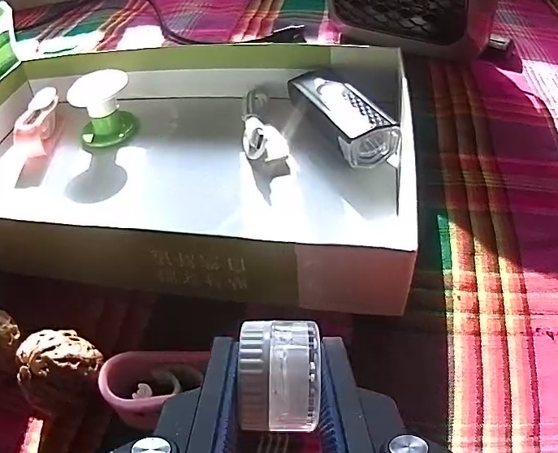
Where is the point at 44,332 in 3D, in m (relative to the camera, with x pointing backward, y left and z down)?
(-0.150, 0.078, 0.035)

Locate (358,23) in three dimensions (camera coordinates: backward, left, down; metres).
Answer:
(-0.313, -0.054, -0.136)

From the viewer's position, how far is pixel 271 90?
279 millimetres

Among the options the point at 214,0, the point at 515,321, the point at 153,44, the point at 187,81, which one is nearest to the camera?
the point at 515,321

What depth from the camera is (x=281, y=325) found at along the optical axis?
0.118 m

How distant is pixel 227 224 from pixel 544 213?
14.4 cm

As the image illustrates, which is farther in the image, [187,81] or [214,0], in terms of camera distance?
[214,0]

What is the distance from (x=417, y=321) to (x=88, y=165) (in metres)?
0.183

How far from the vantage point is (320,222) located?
0.210m

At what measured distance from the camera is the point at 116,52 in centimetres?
27.6

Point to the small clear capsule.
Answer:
(280, 386)

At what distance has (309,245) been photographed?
15.4 cm

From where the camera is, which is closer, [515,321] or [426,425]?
[426,425]

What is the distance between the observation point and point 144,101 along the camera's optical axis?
11.52 inches

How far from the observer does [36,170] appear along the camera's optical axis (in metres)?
0.254

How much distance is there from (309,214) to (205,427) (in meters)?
0.137

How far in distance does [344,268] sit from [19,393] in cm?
12.8

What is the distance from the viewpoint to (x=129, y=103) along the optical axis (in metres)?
0.294
